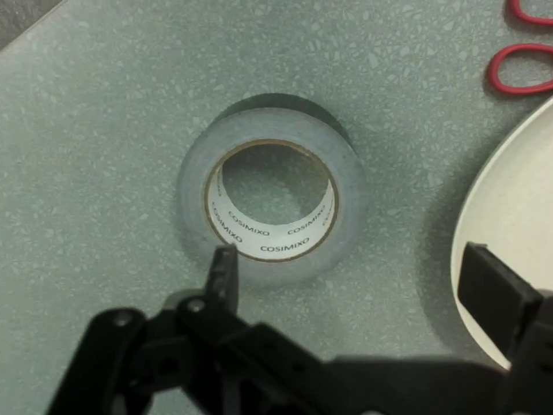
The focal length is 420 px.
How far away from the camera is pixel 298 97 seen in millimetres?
278

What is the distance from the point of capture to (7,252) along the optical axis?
0.342 metres

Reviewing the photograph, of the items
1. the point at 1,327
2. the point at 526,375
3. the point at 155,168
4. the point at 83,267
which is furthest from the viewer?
the point at 1,327

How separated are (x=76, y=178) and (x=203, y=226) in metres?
0.119

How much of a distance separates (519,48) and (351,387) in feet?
0.828

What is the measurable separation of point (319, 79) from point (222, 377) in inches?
8.61

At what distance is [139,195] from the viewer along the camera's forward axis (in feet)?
1.034

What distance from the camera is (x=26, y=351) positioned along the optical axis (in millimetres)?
384

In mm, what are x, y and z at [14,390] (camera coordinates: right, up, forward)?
(-256, -179, 406)

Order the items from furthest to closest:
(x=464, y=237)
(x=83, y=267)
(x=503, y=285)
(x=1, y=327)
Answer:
(x=1, y=327) > (x=83, y=267) > (x=464, y=237) > (x=503, y=285)

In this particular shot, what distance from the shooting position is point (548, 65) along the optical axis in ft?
0.859

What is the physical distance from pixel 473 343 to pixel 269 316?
0.549 feet

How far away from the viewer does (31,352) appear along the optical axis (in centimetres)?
38.5

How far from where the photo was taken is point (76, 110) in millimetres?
292

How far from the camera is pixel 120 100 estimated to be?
0.944 feet

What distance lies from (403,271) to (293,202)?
101 mm

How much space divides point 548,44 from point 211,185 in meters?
0.219

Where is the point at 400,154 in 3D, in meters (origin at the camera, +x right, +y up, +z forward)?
(0.084, 0.036, 0.290)

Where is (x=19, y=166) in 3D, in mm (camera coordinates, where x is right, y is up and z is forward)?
(-192, 31, 312)

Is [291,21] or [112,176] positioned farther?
[112,176]

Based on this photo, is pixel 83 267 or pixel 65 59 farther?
pixel 83 267

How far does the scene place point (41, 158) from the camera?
308 millimetres
